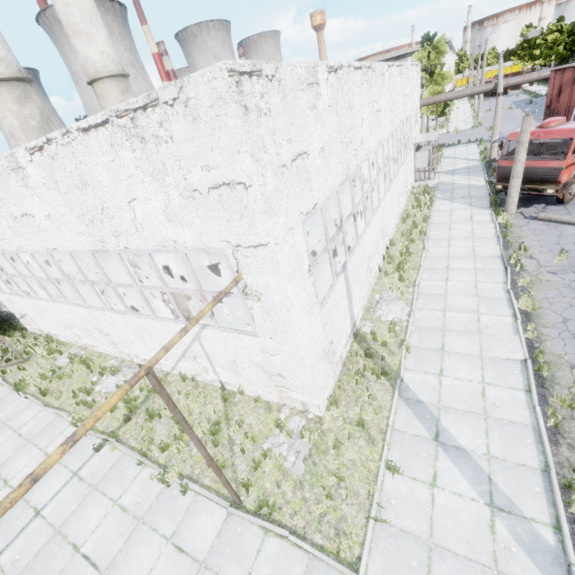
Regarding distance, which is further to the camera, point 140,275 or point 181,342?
point 140,275

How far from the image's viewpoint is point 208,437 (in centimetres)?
824

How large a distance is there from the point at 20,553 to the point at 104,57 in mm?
26842

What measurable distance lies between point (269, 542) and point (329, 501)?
4.78ft

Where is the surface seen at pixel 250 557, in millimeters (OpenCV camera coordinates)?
(-747, 5407, 5758)

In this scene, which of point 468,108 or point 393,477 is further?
point 468,108

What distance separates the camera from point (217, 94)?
13.7 ft

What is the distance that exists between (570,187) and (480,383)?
515 inches

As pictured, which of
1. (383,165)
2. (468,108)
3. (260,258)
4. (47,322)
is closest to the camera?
(260,258)

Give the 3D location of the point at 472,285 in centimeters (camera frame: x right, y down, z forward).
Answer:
(715, -9, 1114)

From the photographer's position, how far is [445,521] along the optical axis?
18.2 ft

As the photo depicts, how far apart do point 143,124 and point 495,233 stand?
15472mm

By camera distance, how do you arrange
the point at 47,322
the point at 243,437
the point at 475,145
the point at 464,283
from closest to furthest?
the point at 243,437 → the point at 464,283 → the point at 47,322 → the point at 475,145

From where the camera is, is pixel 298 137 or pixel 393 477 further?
pixel 393 477

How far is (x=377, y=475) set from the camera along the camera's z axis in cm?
645

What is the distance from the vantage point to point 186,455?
312 inches

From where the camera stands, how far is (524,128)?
1289 cm

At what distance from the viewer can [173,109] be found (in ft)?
15.1

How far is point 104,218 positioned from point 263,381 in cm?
597

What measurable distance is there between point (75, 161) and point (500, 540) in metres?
11.3

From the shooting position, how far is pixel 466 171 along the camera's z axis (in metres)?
22.8

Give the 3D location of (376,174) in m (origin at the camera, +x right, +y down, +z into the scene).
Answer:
(3.85, -4.85, 12.37)

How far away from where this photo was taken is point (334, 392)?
8.30 m
